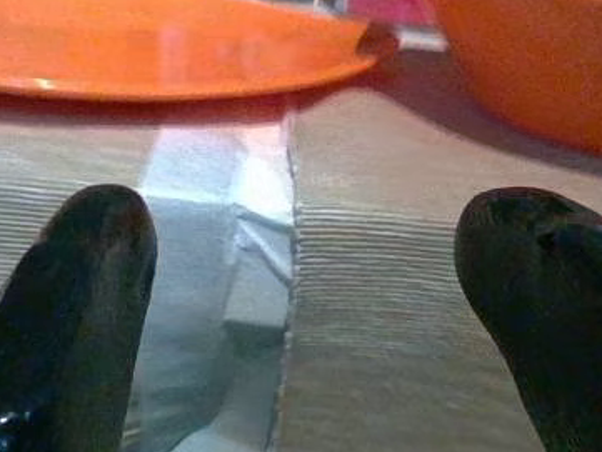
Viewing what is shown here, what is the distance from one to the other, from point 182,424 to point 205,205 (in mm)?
79

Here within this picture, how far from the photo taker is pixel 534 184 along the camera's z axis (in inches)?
7.74

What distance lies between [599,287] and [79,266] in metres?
0.055

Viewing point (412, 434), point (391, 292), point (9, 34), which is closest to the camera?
point (391, 292)

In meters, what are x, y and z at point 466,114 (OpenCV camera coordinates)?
(0.060, -0.041, 0.248)

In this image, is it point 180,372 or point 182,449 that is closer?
point 180,372

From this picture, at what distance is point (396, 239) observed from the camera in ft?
0.548

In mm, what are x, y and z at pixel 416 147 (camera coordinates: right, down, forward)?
(35, -24, 209)

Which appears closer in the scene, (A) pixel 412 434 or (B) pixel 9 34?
(A) pixel 412 434

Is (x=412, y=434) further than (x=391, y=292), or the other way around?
(x=412, y=434)

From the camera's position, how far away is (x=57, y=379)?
6.0 centimetres

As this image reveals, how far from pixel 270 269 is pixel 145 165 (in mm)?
42

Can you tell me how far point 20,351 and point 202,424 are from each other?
15.5 cm

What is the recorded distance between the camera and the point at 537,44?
198 mm

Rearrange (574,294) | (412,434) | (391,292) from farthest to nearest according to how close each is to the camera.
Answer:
1. (412,434)
2. (391,292)
3. (574,294)

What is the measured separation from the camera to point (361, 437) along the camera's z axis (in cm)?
20.4

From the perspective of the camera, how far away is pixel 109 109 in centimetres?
20.2

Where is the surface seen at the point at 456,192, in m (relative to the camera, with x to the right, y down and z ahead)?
(0.041, -0.009, 0.184)

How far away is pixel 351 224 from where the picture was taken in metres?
0.165

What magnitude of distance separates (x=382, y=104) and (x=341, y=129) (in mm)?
36

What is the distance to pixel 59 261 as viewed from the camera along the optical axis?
0.074 m

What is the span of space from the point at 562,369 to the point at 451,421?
126mm

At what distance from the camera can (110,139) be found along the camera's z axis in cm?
18.4
